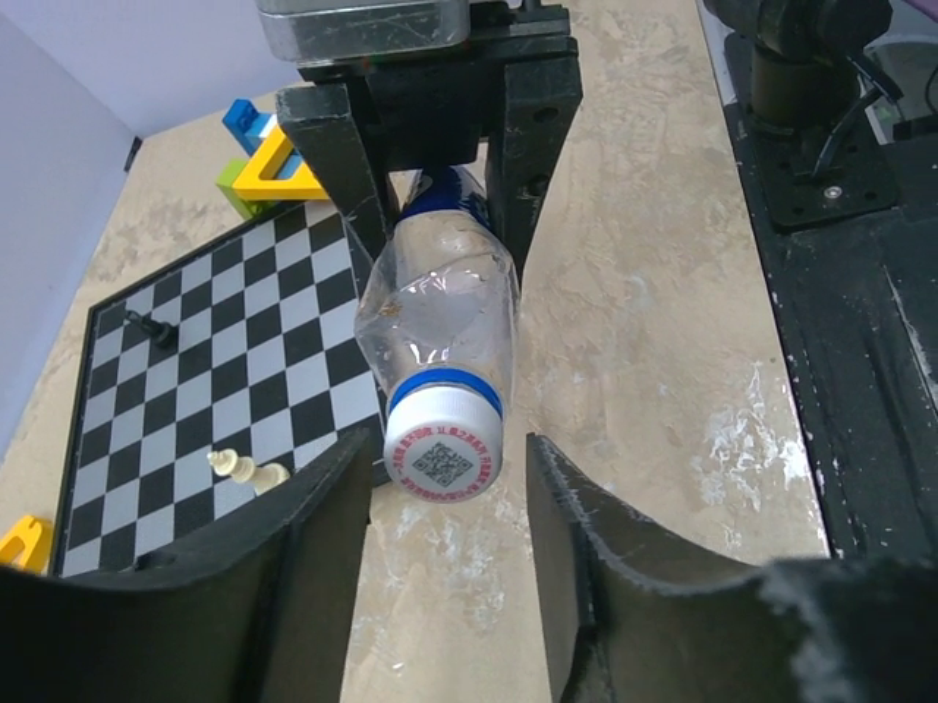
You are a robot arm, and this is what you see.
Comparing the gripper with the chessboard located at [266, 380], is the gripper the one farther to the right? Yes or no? Yes.
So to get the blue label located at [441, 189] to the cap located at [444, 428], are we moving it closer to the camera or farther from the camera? Closer.
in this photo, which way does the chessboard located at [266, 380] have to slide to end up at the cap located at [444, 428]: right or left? Right.
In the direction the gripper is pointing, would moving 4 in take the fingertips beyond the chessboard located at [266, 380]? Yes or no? No.
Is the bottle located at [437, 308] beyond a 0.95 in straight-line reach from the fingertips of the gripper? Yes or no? Yes.
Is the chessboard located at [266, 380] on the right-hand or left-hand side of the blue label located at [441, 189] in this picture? Left.
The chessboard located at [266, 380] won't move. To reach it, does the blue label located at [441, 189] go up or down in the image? Down.
